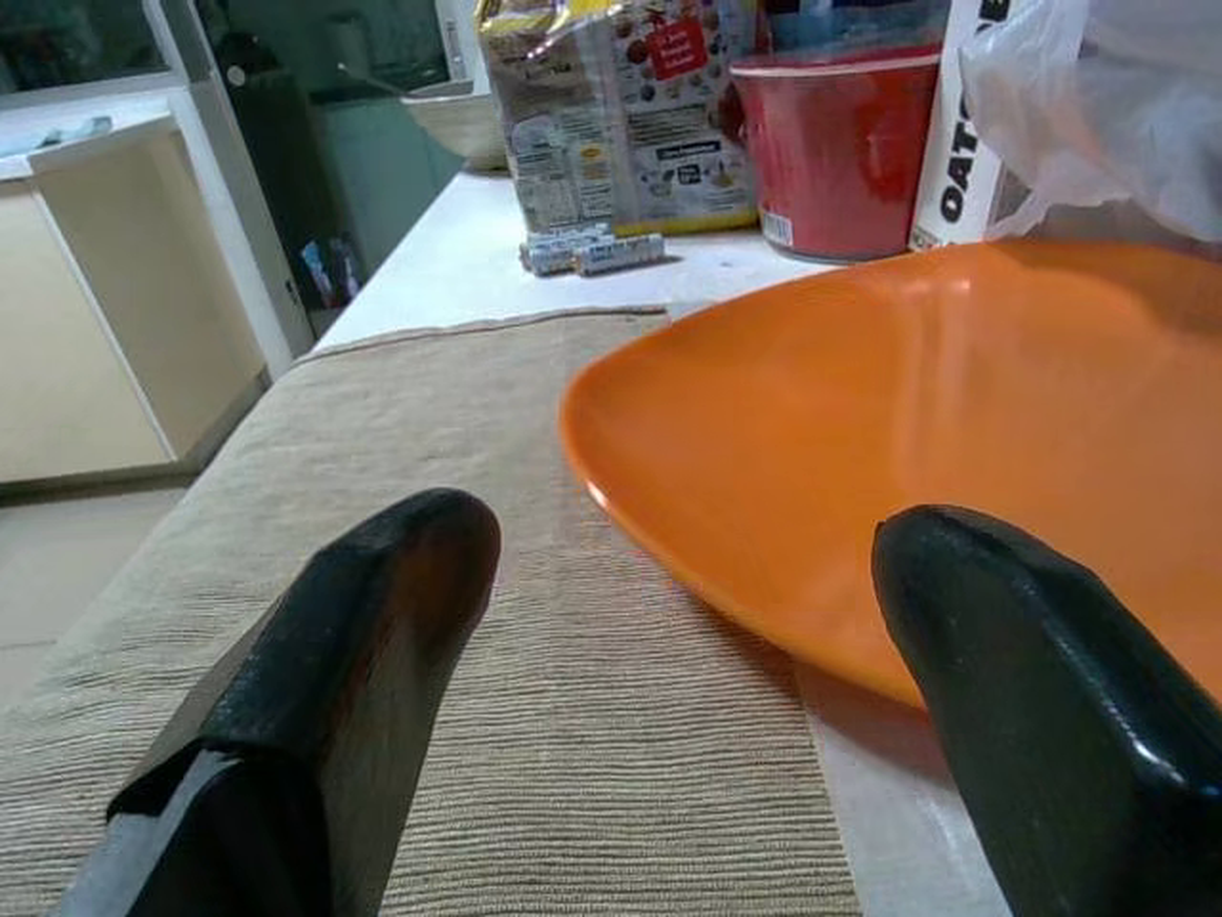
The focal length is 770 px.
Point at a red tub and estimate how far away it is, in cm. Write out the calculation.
Pixel: (837, 125)
Endpoints: (753, 159), (923, 151)
Apparent size = sqrt((923 - 753)^2 + (159 - 151)^2) = 170 px
Real size ≈ 7.8 cm
Depth = focal length * real size / apparent size = 770 * 7.8 / 170 = 35.3 cm
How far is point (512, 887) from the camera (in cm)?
12.1
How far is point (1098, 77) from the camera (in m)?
0.219
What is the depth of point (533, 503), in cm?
21.5
